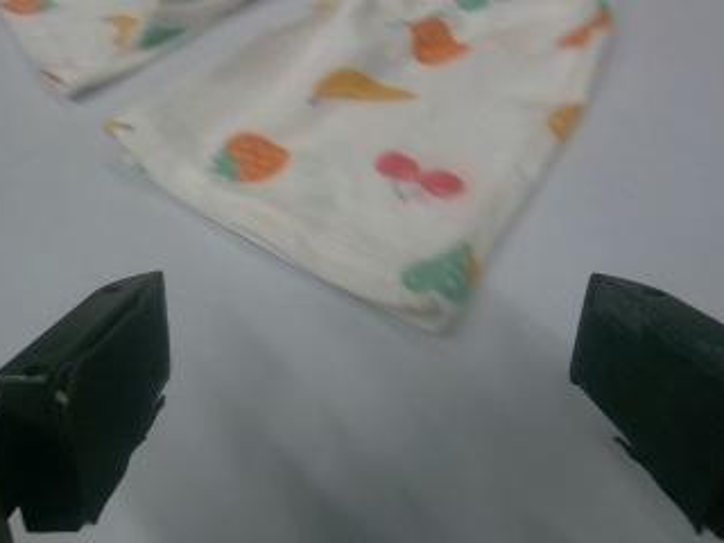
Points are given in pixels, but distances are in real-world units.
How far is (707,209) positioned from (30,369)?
0.204 metres

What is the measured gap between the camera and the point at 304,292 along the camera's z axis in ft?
0.518

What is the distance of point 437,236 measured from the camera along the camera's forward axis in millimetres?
171

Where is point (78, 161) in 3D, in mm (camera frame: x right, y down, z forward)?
(-116, -45, 191)

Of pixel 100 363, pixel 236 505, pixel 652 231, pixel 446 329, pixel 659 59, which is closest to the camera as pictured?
pixel 100 363

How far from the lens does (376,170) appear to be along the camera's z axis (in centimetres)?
19.0

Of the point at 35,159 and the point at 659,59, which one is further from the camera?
the point at 659,59

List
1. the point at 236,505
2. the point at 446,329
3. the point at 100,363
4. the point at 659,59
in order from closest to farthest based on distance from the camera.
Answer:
the point at 100,363 < the point at 236,505 < the point at 446,329 < the point at 659,59

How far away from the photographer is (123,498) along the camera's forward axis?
12.2cm

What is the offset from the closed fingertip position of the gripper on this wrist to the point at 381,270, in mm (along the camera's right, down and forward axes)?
(7, -7, 50)

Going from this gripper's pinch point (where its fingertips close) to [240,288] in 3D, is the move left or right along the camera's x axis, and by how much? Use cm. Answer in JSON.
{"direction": "left", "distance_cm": 3.9}

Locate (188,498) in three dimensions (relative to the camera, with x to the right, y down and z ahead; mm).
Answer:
(-44, 58, 122)

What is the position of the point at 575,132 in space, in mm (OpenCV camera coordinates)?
(84, -55, 203)

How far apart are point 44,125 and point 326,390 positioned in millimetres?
174

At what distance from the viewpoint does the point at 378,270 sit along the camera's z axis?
6.43 inches

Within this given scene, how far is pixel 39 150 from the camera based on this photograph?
0.195 m

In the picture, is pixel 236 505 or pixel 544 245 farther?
pixel 544 245

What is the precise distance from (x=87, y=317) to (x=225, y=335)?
79mm

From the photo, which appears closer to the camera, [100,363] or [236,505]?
[100,363]

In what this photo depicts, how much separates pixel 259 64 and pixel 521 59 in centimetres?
12.1

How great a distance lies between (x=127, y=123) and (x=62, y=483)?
0.182 m

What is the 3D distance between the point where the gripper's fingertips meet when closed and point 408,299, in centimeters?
4.7

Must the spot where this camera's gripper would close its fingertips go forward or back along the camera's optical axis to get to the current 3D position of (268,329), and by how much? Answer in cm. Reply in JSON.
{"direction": "forward", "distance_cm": 3.7}

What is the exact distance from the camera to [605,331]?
3.40 inches

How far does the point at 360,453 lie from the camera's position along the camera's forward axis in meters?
0.130

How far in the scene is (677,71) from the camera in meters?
0.226

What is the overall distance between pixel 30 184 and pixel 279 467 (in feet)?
0.493
